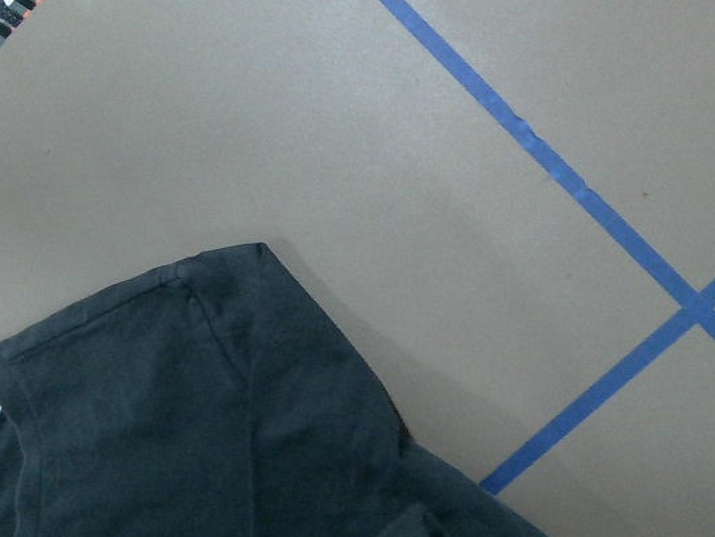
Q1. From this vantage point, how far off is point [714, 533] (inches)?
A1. 11.4 inches

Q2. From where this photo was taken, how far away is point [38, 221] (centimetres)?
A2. 39.5 centimetres

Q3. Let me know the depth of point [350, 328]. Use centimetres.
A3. 34.1 centimetres

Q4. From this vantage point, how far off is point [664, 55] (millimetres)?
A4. 309 millimetres

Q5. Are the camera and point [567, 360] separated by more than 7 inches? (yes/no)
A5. yes

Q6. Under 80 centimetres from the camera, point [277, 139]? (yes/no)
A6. yes

